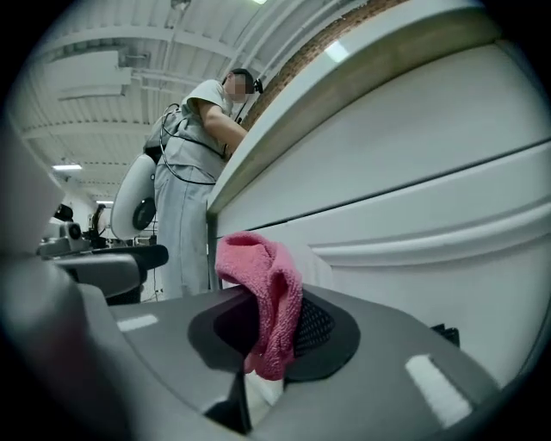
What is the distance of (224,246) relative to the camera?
0.102m

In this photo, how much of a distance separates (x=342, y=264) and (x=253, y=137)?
18.2 centimetres

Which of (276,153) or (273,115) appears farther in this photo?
(276,153)

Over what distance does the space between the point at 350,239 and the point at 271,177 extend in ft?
0.456

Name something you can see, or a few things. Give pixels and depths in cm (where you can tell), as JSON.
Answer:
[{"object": "drawer panel", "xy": [447, 251]}, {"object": "cloth", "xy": [269, 296], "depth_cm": 8.2}]

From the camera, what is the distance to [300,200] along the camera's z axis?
142mm

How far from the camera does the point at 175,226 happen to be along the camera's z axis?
1.222 feet

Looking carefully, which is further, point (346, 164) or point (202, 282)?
point (202, 282)

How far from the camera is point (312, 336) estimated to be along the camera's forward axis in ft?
0.217

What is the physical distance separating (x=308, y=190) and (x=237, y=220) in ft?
0.671

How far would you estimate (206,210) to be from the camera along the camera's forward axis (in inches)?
17.09

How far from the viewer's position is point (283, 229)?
0.160 meters

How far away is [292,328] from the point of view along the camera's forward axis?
3.01 inches

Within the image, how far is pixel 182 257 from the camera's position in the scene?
1.213 ft

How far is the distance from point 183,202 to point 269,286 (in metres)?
0.457

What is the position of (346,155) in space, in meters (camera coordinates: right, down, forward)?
(0.061, -0.055, 0.100)

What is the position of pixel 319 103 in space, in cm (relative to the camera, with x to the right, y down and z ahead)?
(4.0, -10.8, 9.5)

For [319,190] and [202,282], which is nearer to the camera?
[319,190]
